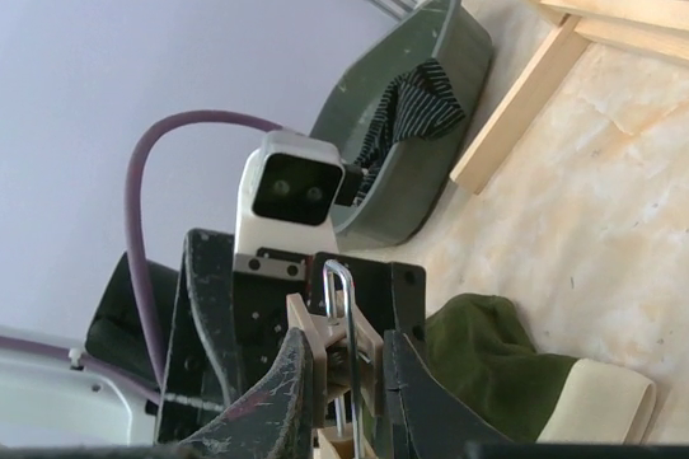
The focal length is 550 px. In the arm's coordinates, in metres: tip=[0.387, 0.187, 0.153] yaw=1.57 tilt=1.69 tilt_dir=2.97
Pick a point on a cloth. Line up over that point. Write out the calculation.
Cloth: pixel (418, 109)
Where the gripper would land: (361, 341)
Gap right in the image ≈ -0.025 m, ignoring height (the point only appears right of the landing spot because of the viewpoint)
Gap up in the image ≈ 0.298 m
Image right, in the arm's axes = (cos(yaw), sin(yaw)) = (cos(1.57), sin(1.57)) = (0.001, 1.000)
Image up, in the arm's axes = (-sin(yaw), cos(yaw)) = (-1.000, 0.001)
Move = gap right × image right + gap up × image up = -0.025 × (0.001, 1.000) + 0.298 × (-1.000, 0.001) = (-0.298, -0.025) m
Goal = tip + move = (0.387, 0.187) + (-0.298, -0.025) = (0.089, 0.162) m
Distance to move = √((-0.298)² + (-0.025)²) = 0.299 m
Lined up to begin with (within 0.02 m)? 0.299 ≥ 0.02, so no
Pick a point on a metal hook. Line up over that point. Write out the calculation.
Metal hook: pixel (355, 388)
Where the gripper would land: (361, 341)
Gap right in the image ≈ -0.004 m
Gap up in the image ≈ -0.014 m
Image right, in the arm's axes = (cos(yaw), sin(yaw)) = (cos(1.57), sin(1.57)) = (0.001, 1.000)
Image up, in the arm's axes = (-sin(yaw), cos(yaw)) = (-1.000, 0.001)
Move = gap right × image right + gap up × image up = -0.004 × (0.001, 1.000) + (-0.014) × (-1.000, 0.001) = (0.014, -0.004) m
Goal = tip + move = (0.387, 0.187) + (0.014, -0.004) = (0.401, 0.183) m
Distance to move = √(0.014² + (-0.004)²) = 0.015 m
Lined up to begin with (within 0.02 m)? 0.015 < 0.02, so yes
